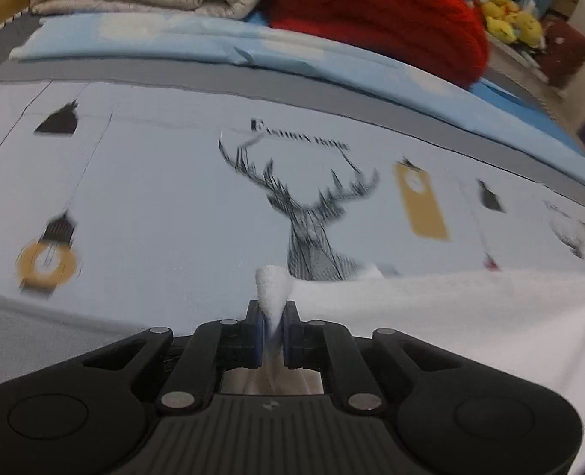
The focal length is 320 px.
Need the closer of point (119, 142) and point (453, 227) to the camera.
It looks like point (119, 142) is nearer.
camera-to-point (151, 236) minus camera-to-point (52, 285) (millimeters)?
By about 51 millimeters.
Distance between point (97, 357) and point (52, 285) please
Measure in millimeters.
Close to 176 millimeters.
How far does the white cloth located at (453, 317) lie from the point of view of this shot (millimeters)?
Estimated at 260 millimeters.
